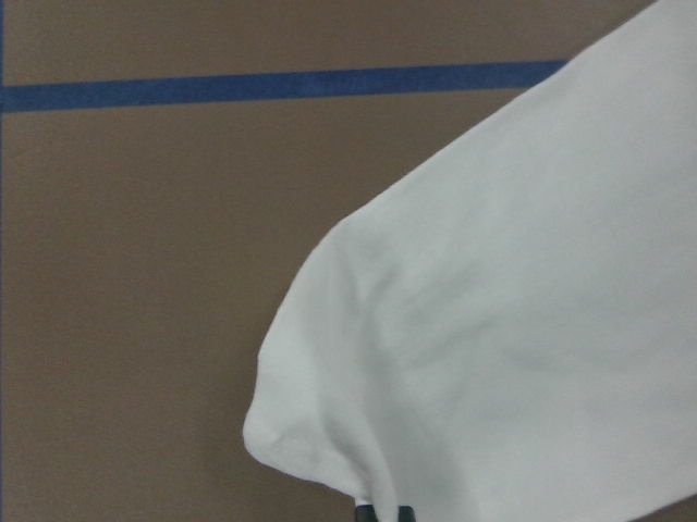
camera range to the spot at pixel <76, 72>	187 mm
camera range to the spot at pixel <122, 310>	183 mm
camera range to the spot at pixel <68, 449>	180 mm
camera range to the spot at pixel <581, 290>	182 mm
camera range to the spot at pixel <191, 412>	182 mm
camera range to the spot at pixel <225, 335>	183 mm
